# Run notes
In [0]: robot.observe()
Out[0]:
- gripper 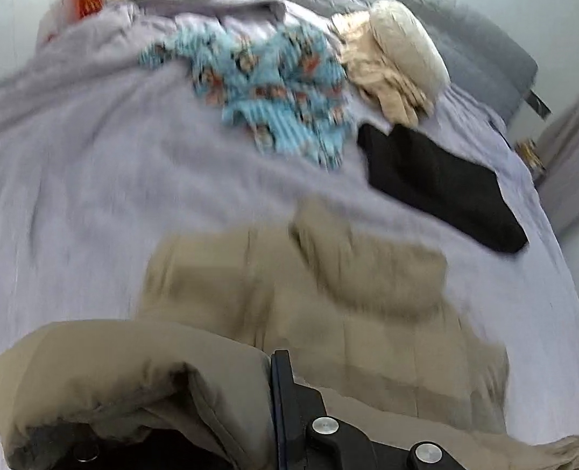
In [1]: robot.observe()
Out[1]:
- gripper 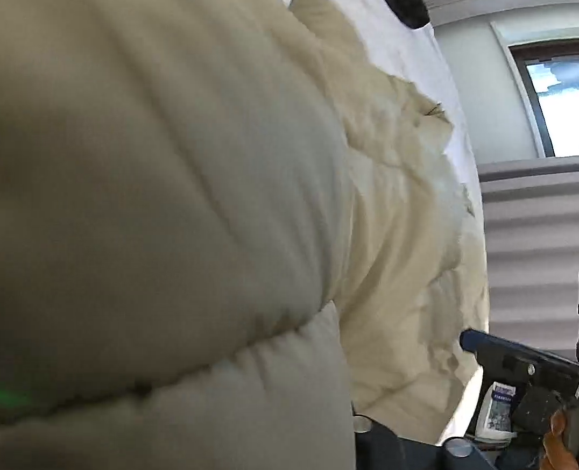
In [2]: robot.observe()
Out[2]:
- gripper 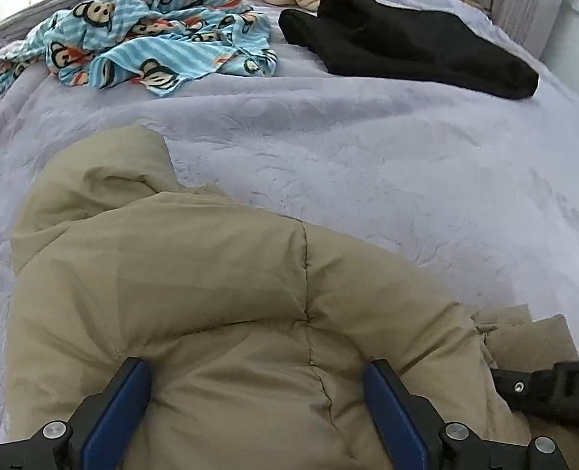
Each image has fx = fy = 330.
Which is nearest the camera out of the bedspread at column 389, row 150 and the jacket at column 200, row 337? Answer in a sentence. Out of the bedspread at column 389, row 150 and the jacket at column 200, row 337, closest to the camera is the jacket.
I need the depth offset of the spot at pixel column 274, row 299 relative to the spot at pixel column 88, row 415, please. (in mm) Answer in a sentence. The depth offset of the spot at pixel column 274, row 299 relative to the spot at pixel column 88, row 415 is 55 mm.
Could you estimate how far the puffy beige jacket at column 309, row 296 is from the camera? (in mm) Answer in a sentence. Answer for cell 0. Looking through the camera, the puffy beige jacket at column 309, row 296 is about 363 mm away.
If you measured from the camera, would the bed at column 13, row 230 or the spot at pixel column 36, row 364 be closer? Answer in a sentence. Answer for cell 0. The nearer to the camera, of the bed at column 13, row 230 and the spot at pixel column 36, row 364, is the spot at pixel column 36, row 364.
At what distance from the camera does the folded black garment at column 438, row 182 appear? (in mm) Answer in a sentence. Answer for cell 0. The folded black garment at column 438, row 182 appears at a camera distance of 650 mm.
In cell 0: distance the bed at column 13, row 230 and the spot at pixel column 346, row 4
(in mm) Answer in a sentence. The 3D distance between the bed at column 13, row 230 and the spot at pixel column 346, row 4 comes to 1487 mm.
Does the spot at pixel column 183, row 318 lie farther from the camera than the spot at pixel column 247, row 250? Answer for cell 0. no
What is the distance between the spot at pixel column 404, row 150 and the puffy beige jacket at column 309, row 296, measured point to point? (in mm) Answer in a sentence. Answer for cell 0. The spot at pixel column 404, row 150 and the puffy beige jacket at column 309, row 296 sit about 450 mm from each other.
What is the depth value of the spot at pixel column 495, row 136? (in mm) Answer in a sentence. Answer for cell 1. In camera coordinates, the spot at pixel column 495, row 136 has a depth of 1431 mm.
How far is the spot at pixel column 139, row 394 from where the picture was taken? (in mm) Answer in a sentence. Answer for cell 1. The range from the camera to the spot at pixel column 139, row 394 is 46 mm.
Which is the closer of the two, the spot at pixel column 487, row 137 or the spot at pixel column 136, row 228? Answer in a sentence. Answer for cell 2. In the depth comparison of the spot at pixel column 487, row 137 and the spot at pixel column 136, row 228, the closer one is the spot at pixel column 136, row 228.
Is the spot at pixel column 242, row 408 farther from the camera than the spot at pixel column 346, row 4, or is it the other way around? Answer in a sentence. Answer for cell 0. Comparing the spot at pixel column 346, row 4 and the spot at pixel column 242, row 408, the more distant object is the spot at pixel column 346, row 4.
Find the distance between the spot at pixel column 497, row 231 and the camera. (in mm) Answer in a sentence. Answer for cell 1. The spot at pixel column 497, row 231 lies at roughly 1221 mm from the camera.
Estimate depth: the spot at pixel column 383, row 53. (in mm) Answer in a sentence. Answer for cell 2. The picture puts the spot at pixel column 383, row 53 at a depth of 421 mm.
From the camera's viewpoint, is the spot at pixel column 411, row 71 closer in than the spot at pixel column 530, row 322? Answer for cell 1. yes
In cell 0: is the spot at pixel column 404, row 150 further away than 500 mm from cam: yes
